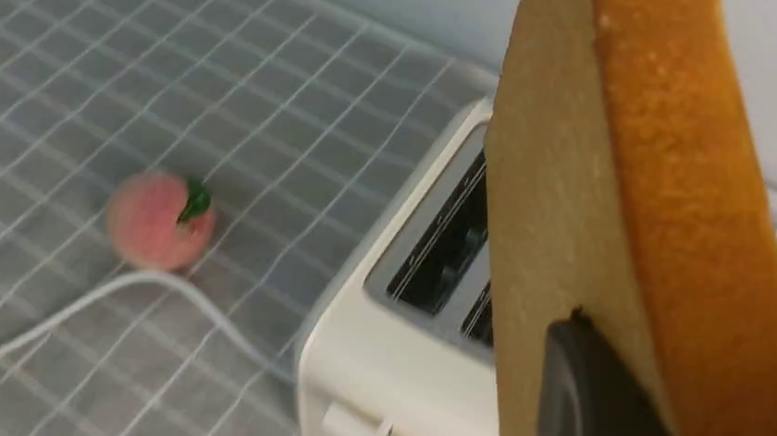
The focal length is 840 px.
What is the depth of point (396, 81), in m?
0.732
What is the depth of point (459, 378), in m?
0.394
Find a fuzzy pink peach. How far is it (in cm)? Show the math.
Pixel: (160, 242)
Edges: (106, 221), (214, 221)
Span in pixels = 214 - 106 = 108 px
Real span ~ 7.6 cm
Depth = focal length * real span / span in pixels = 840 * 7.6 / 108 = 59.1 cm
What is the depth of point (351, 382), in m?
0.404
